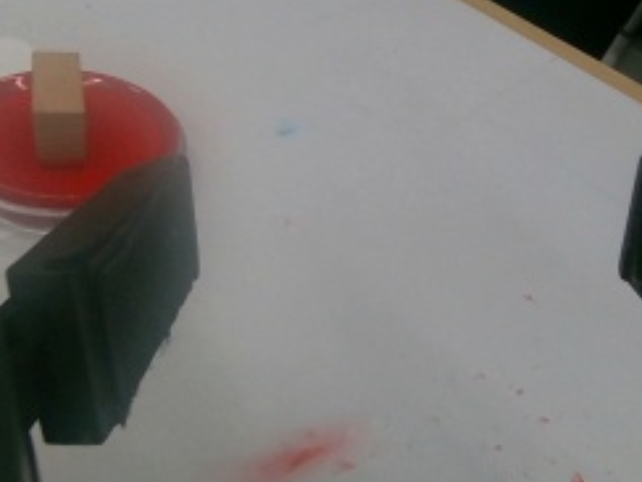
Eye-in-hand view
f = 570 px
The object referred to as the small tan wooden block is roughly 39 millimetres long.
